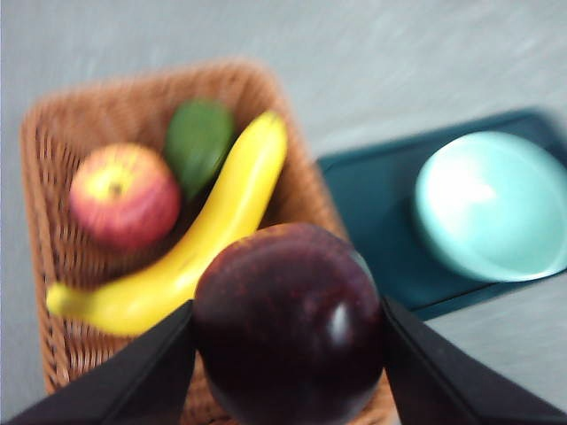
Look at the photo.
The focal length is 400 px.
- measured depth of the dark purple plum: 94 mm
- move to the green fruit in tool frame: 68 mm left; 16 mm up; 191 mm forward
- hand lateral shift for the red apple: 109 mm left
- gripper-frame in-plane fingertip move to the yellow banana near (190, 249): 70 mm left; 50 mm down
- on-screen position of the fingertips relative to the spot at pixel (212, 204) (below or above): below
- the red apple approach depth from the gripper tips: 146 mm
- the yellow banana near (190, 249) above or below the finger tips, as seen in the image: above
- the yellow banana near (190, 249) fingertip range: 170 mm
